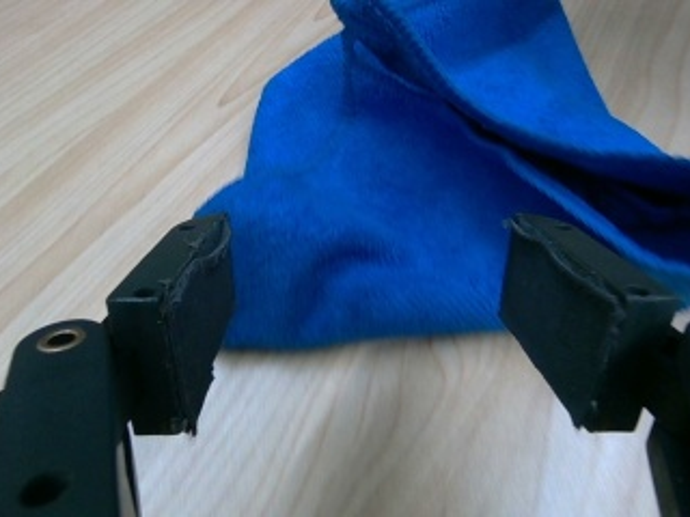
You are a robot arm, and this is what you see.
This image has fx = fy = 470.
The estimated depth of the cloth seen at column 440, row 203 from the camera is 17.2 cm.
The distance from the camera to the spot at pixel column 505, row 386 is 14.3 cm.
Measured from the camera, the farther of the spot at pixel column 643, row 330 and the spot at pixel column 322, row 225 is the spot at pixel column 322, row 225.
The 3D distance between the spot at pixel column 643, row 330 and the cloth seen at column 440, row 203 comes to 10.5 cm.
The distance from the camera to the spot at pixel column 330, row 313 is 14.9 cm.
The estimated distance from the spot at pixel column 505, row 386 to the spot at pixel column 158, row 421 is 10.5 cm.
Taking depth into account, the spot at pixel column 147, row 304 and the spot at pixel column 322, row 225 are 8.9 cm apart.
